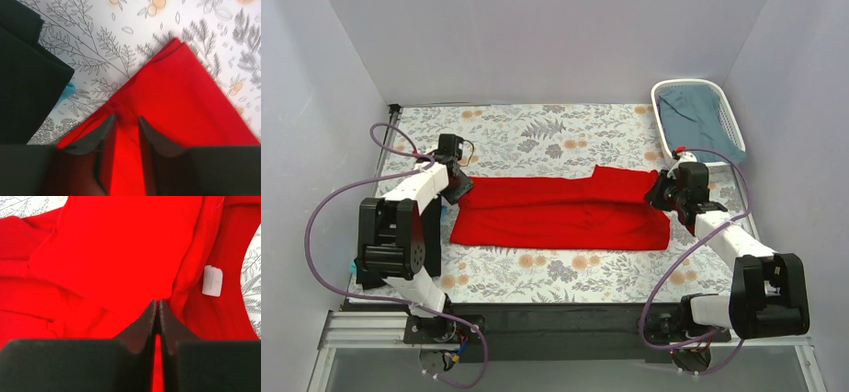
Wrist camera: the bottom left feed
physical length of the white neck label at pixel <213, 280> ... 27 mm.
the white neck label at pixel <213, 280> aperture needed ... 17 mm.
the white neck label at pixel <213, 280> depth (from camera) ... 192 mm.
